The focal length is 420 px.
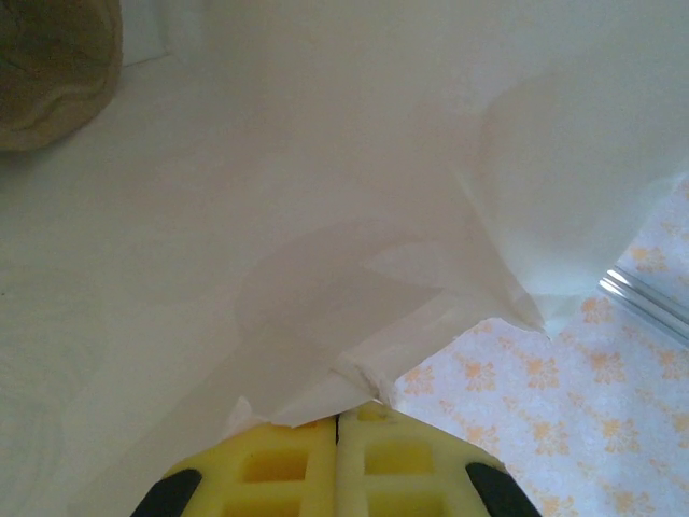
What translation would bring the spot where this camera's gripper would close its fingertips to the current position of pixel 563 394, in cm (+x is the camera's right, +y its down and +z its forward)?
(33.3, 16.7, 53.3)

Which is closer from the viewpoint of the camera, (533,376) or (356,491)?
(356,491)

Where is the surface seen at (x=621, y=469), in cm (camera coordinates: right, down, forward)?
(38.4, 28.5, 57.1)

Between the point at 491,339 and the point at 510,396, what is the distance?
0.092 metres

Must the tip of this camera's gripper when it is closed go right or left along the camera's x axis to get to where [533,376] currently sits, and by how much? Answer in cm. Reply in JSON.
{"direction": "right", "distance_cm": 29.7}

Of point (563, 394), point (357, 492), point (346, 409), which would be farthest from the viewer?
point (563, 394)

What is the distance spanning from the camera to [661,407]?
0.599 metres

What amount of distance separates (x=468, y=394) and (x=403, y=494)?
2.107 feet

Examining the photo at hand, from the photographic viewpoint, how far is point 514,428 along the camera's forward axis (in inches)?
24.19

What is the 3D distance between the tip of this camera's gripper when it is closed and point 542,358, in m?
0.658

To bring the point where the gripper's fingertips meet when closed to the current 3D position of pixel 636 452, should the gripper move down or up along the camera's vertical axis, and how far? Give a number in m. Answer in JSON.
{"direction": "down", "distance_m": 0.231}

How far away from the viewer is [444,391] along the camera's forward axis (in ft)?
2.147

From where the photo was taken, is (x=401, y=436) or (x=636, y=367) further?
(x=636, y=367)

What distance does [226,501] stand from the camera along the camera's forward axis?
0.190 feet

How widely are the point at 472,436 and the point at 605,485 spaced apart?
17.8cm

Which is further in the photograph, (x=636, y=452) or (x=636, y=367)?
(x=636, y=367)

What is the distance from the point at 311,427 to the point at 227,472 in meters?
0.018

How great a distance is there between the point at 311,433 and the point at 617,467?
2.223ft

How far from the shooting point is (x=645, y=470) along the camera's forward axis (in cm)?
56.6

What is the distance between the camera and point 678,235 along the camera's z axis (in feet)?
1.851

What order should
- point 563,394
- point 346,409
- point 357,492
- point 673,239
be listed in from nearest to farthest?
point 357,492
point 346,409
point 673,239
point 563,394

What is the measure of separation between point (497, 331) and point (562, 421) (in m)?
0.157

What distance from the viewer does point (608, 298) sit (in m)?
0.686

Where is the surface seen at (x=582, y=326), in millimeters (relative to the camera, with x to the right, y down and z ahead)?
(390, 108, 672)

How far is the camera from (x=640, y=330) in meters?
0.655

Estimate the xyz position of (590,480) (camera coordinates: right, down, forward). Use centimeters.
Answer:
(34.1, 30.0, 56.9)

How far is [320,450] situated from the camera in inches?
2.70
